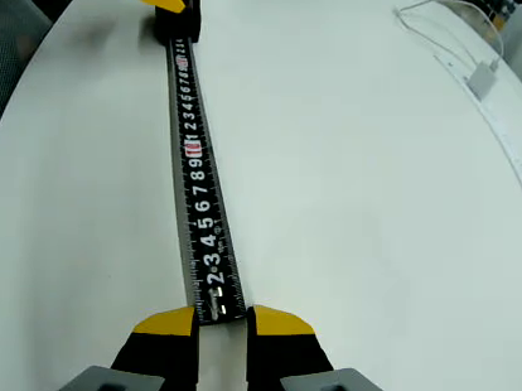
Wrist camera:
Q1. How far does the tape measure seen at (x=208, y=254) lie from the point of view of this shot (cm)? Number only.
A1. 12.6

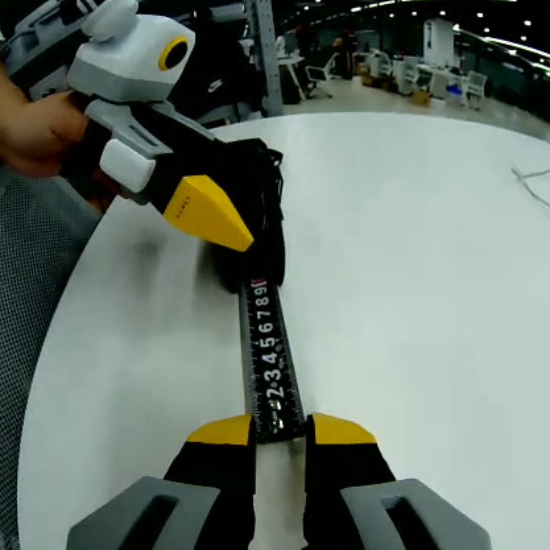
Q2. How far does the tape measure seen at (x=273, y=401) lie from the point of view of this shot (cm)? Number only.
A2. 11.6

